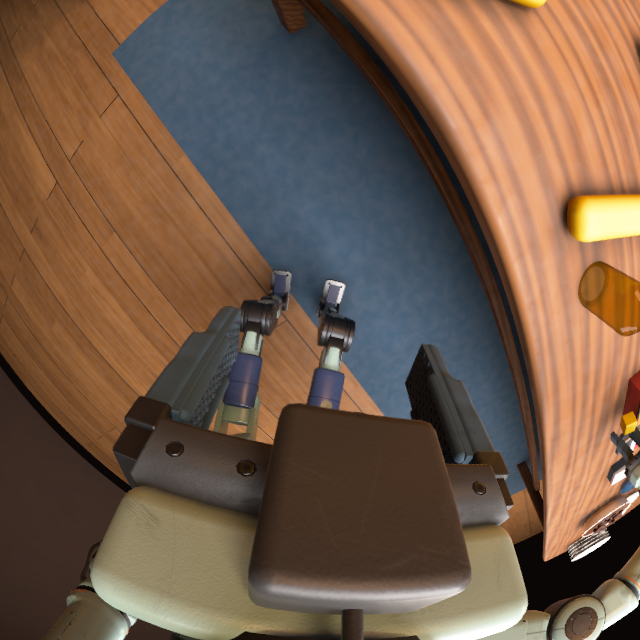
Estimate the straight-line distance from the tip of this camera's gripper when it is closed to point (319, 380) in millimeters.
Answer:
505

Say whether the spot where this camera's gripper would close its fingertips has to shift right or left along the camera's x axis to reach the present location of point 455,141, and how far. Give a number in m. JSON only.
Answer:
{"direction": "right", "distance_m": 0.131}

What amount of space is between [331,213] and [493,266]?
66.0 centimetres

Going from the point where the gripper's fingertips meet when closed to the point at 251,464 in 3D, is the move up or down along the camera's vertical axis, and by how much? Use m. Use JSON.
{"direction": "down", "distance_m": 0.018}

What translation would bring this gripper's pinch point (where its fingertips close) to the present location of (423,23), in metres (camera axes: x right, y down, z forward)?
(0.098, -0.308, 0.023)

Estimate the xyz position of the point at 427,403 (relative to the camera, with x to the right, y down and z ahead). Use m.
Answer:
(0.050, 0.039, 0.130)

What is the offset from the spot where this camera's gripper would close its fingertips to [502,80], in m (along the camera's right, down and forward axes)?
(0.184, -0.263, 0.042)

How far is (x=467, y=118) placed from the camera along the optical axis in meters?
0.227

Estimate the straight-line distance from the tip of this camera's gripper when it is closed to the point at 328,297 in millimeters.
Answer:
940

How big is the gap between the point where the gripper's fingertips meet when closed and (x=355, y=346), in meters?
1.084

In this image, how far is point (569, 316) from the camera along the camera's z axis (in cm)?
31.7

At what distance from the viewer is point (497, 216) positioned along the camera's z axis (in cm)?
27.2

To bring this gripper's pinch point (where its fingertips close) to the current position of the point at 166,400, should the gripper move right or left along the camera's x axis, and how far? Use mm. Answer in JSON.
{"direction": "left", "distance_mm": 53}

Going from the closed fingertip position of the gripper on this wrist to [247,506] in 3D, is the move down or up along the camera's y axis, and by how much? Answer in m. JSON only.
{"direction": "down", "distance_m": 0.024}

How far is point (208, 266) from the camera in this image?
110.3 cm

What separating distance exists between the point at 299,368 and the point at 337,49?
1.264 meters

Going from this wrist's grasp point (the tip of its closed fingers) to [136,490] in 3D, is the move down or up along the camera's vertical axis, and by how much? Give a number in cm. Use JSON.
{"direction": "down", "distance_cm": 2.1}

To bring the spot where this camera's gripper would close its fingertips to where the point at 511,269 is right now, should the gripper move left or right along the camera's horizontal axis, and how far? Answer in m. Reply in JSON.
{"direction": "right", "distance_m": 0.220}

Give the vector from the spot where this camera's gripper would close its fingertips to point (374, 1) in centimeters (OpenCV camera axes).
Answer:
(4.9, -32.9, 1.5)

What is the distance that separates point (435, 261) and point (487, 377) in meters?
0.666
